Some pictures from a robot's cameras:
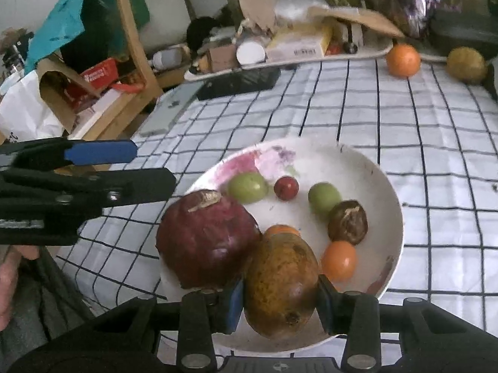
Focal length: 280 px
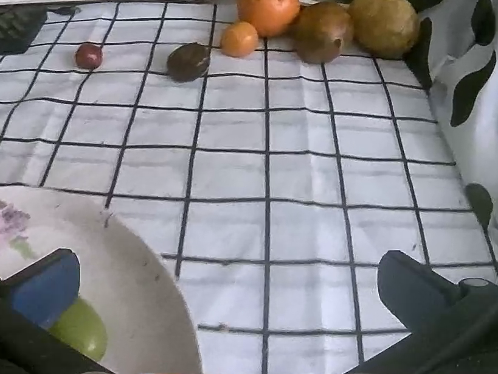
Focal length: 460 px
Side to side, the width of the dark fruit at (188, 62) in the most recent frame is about 0.033m.
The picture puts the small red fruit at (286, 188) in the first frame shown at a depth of 0.252m.
